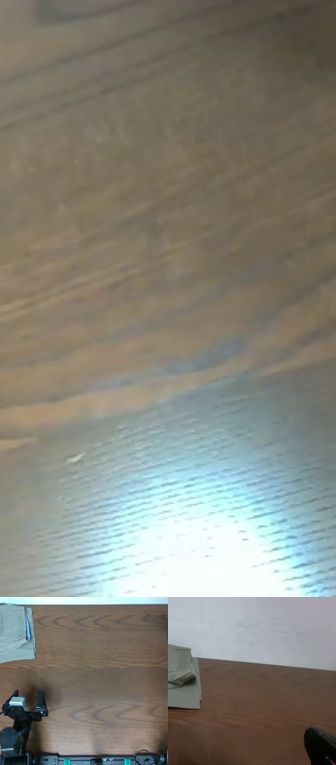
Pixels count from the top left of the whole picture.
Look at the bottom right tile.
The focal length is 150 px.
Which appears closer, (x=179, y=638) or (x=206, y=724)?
(x=206, y=724)

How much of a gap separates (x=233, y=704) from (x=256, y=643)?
298mm

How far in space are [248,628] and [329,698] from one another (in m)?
0.361

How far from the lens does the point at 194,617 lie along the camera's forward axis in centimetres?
49.7

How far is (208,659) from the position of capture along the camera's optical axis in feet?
1.896

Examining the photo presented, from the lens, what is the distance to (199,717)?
32.2cm

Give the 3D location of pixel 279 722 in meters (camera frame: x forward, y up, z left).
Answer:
(0.368, -0.098, -0.064)

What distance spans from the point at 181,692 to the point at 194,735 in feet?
0.433

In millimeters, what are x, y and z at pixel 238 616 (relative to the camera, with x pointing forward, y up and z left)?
(527, 224, 49)

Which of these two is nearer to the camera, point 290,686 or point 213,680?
point 213,680

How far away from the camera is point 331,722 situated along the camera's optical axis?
40.9cm

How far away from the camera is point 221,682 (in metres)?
0.460

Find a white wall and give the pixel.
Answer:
(270,625)

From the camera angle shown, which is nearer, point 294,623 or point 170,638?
point 170,638

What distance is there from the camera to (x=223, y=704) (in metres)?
0.376

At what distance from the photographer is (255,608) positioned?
525mm

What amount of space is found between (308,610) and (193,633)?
16.66 inches

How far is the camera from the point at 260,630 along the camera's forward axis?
0.569 metres
